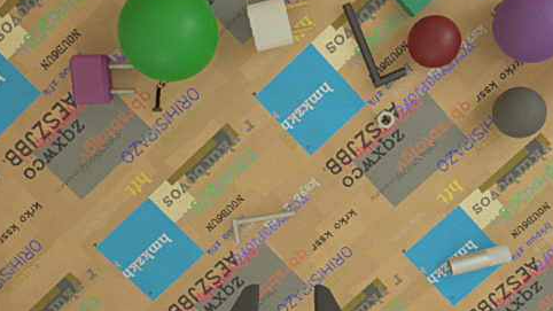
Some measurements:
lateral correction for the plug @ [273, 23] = Left.
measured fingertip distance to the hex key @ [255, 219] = 30.3cm.
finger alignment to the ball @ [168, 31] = Left: 8.0cm / up: 1.9cm.
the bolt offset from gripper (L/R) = Left: 10.4cm.
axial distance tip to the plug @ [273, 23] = 28.7cm.
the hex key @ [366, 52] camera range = 42.0cm.
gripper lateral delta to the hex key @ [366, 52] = Right: 5.8cm.
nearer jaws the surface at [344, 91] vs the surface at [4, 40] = The surface at [344, 91].
